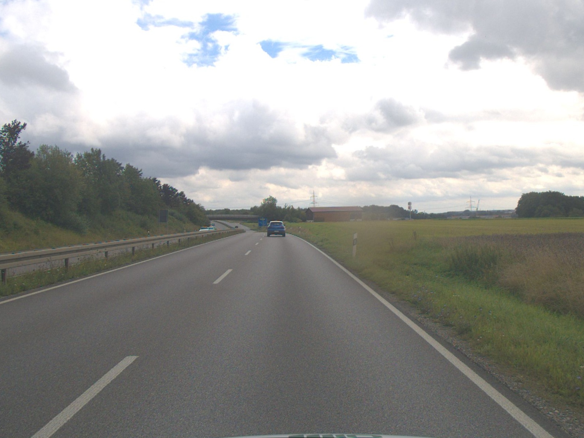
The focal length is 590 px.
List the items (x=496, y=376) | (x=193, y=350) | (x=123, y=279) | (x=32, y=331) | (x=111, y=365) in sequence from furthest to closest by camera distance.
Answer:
(x=123, y=279) → (x=32, y=331) → (x=193, y=350) → (x=111, y=365) → (x=496, y=376)

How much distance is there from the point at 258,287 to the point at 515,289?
620 cm

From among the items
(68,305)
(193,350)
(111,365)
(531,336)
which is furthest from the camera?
(68,305)

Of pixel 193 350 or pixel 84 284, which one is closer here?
pixel 193 350

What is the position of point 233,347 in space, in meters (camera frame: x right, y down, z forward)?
(-0.71, 1.48, 7.17)

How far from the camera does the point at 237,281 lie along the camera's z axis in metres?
14.9

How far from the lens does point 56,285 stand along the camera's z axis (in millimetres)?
14363

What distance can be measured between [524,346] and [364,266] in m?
11.4

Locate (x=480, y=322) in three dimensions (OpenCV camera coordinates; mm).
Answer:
(2660, 1387, 8250)

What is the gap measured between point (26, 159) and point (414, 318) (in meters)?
54.1

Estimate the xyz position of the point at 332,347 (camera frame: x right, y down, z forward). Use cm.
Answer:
(49, 148, 714)

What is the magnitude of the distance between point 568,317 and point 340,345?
5071 mm

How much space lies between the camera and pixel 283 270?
18.2 m

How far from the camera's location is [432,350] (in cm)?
702

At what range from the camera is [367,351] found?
6.95m

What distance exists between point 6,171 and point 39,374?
5555cm

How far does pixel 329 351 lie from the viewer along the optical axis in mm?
6894

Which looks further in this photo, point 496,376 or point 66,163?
point 66,163

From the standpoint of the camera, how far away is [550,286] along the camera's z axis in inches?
481

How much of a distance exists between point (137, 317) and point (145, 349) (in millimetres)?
2327

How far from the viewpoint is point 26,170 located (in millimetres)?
57139

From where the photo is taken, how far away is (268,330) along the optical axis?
26.7ft

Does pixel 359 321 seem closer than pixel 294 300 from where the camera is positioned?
Yes
